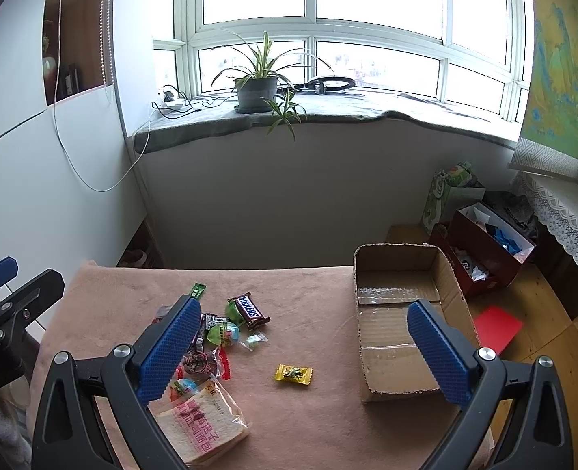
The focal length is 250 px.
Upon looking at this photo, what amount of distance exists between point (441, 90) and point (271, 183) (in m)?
1.381

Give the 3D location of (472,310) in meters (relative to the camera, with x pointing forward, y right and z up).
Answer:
(0.602, 0.569, -0.242)

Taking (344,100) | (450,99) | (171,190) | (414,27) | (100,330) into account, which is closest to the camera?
(100,330)

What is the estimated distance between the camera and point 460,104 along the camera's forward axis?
1278mm

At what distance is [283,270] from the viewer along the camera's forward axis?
1.538ft

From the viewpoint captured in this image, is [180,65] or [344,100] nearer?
[344,100]

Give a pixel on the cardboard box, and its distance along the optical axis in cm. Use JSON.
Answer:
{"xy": [449, 280], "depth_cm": 35.5}

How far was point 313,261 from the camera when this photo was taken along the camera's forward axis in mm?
1059

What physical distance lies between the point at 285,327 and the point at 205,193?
61.3 centimetres

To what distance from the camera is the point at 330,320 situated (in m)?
0.381

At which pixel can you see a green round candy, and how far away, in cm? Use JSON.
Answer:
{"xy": [222, 333], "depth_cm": 34.8}

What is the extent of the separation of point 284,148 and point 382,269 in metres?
0.490

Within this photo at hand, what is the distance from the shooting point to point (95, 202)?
0.564 metres

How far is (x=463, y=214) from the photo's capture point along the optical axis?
728 millimetres

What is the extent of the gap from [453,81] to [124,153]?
6.277 feet

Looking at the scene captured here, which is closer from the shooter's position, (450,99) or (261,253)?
(261,253)

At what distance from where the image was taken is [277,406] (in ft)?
0.899

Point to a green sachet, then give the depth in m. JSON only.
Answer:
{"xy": [197, 291], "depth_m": 0.426}

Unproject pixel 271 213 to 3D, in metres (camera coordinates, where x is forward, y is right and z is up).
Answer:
(0.898, -0.062, 0.076)

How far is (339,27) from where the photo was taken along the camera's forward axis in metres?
1.024

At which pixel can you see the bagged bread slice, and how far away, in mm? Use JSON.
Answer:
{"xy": [201, 422], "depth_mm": 221}
